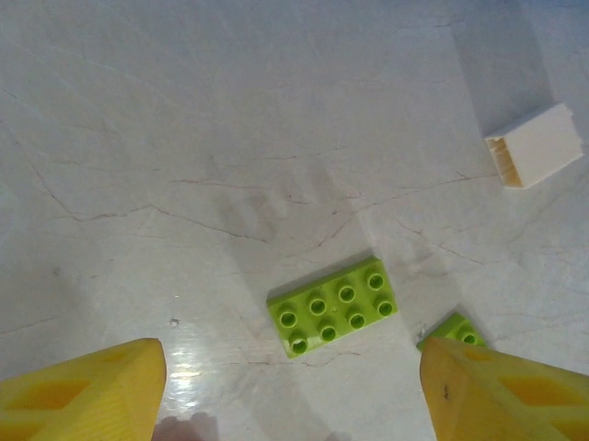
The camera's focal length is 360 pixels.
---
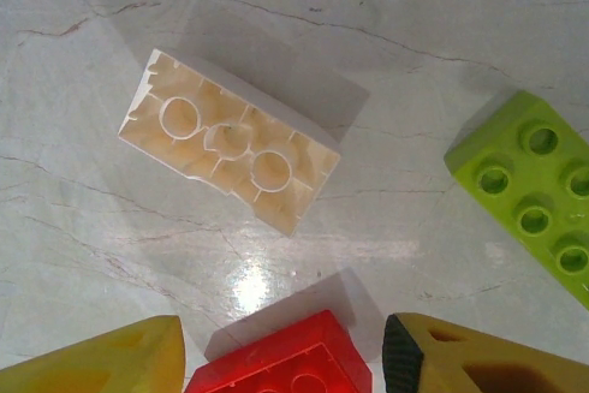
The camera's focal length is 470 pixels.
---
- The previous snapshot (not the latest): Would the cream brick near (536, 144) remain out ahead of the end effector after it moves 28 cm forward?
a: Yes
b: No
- b
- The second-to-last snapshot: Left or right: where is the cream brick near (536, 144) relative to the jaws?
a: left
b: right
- b
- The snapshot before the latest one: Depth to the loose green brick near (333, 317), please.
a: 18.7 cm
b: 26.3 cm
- a
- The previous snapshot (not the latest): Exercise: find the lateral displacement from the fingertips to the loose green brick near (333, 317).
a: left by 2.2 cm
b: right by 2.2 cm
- b
